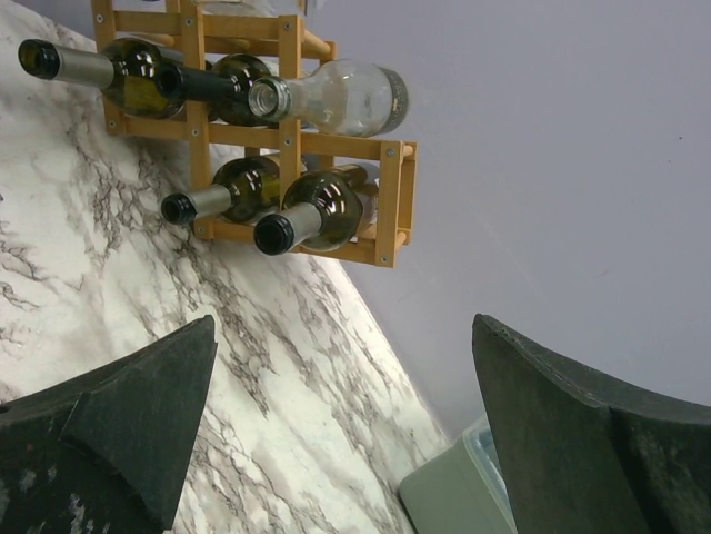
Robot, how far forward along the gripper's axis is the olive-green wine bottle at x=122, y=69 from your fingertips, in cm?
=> The olive-green wine bottle at x=122, y=69 is 32.5 cm ahead.
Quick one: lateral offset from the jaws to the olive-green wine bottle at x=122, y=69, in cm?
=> From here, 21.4 cm left.
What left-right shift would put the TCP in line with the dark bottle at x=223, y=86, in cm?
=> 11.9 cm left to line up with the dark bottle at x=223, y=86.
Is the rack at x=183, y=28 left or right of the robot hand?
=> Hmm, left.
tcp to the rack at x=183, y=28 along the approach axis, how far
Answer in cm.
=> That'd be 37.5 cm.
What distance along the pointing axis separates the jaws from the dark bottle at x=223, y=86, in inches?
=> Still 12.3 in.
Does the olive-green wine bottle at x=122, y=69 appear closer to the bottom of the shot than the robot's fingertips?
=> No.
